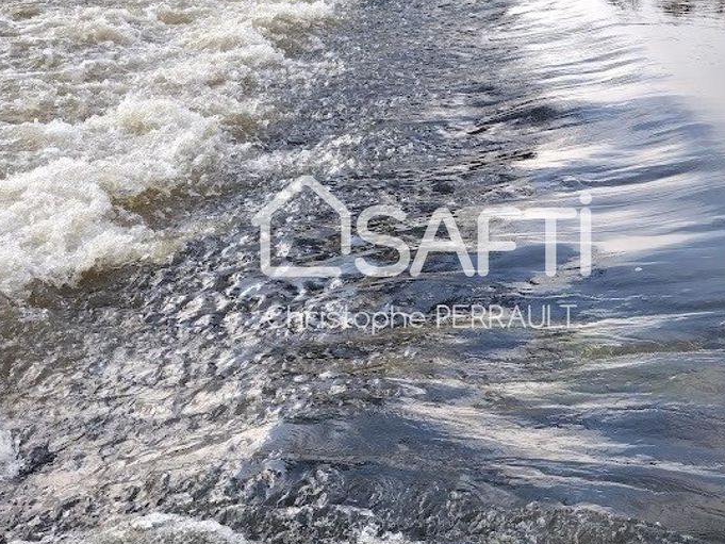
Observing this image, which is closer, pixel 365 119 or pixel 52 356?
pixel 52 356

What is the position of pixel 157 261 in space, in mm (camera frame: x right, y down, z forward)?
(-1256, -67, 5530)

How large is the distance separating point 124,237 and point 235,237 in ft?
2.26

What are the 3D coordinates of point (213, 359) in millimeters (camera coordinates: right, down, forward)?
(-735, 431, 4459)

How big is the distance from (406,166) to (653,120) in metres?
1.97

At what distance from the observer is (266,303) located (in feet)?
16.3

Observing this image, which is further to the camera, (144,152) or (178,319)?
(144,152)

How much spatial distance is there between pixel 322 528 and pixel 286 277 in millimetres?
2266

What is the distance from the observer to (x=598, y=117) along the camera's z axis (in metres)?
7.09

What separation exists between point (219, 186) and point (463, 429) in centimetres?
343

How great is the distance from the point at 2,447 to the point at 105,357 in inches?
31.0

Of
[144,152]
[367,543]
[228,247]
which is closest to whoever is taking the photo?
[367,543]

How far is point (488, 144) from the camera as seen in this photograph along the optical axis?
23.6 feet

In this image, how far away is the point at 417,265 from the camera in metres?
5.28

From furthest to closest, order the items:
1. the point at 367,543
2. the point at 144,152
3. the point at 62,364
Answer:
the point at 144,152
the point at 62,364
the point at 367,543

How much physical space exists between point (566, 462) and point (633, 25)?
712 cm

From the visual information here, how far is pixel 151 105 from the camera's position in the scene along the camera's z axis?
25.0 feet

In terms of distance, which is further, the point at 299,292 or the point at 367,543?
the point at 299,292

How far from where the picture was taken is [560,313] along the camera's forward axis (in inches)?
179

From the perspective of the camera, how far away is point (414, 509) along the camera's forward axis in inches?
129

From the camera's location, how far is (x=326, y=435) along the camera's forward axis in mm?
3723

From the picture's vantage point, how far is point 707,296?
4489 millimetres

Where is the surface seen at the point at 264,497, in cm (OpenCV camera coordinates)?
(-36, 85, 338)
